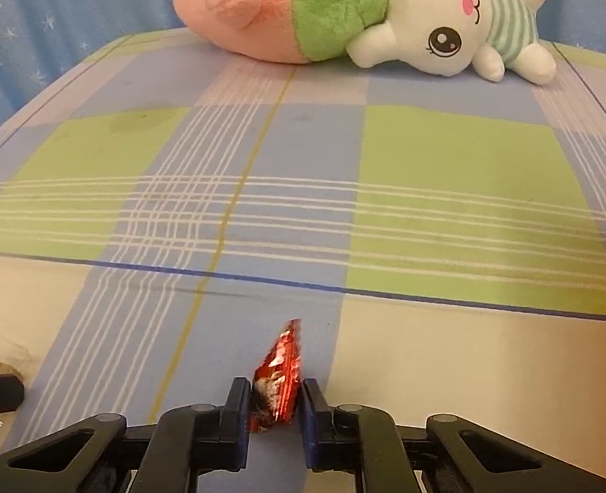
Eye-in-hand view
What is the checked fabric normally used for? It looks like a sheet or cloth, normally used to cover a surface such as a bed.
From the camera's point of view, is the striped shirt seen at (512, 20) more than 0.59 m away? Nope
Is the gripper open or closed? The gripper is nearly closed, with its fingers around a shiny red object.
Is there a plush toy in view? Yes, there is a plush toy at the top of the photo.
